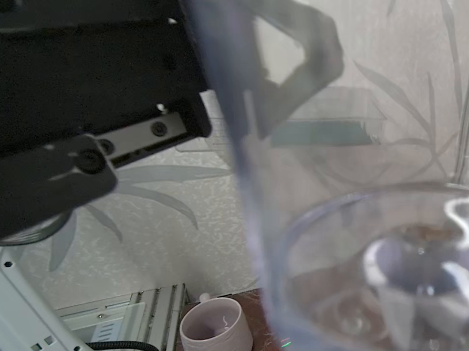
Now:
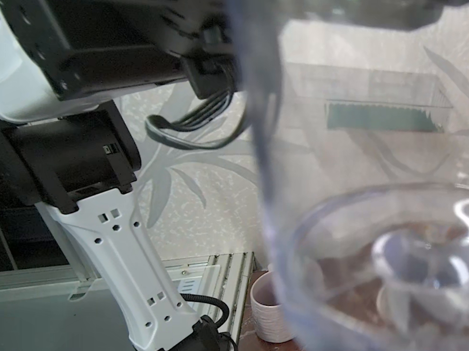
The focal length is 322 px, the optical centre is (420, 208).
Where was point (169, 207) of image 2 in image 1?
[76, 246]
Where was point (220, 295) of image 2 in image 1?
[146, 336]
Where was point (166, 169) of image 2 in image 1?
hidden
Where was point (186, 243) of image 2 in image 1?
[101, 283]
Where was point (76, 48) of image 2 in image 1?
moved
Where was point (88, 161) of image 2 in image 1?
moved
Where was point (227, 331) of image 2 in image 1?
out of view
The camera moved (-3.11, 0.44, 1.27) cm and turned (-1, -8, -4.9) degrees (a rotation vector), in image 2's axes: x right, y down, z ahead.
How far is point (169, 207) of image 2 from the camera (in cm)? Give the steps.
Match in image 1: (76, 246)
Lens distortion: small
With the camera's turn undone = (76, 246) rotated by (1, 8, 4.9) degrees = (159, 212)
Shift in x = 159 − 169 = -10 px
Pixels from centre = 159 − 420 = -261 px
Depth = (focal length × move right − pixels from centre × move ahead) ÷ shift = (322 × (-3.11) − (-261) × 1.27) ÷ (-10) = (-1001.42 − (-331.47)) ÷ (-10) = -669.95 ÷ (-10) = 67.0 cm
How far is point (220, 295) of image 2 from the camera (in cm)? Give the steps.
Match in image 1: (146, 336)
Lens distortion: small, but non-square pixels can throw off triangulation
Depth ≈ 67.0 cm
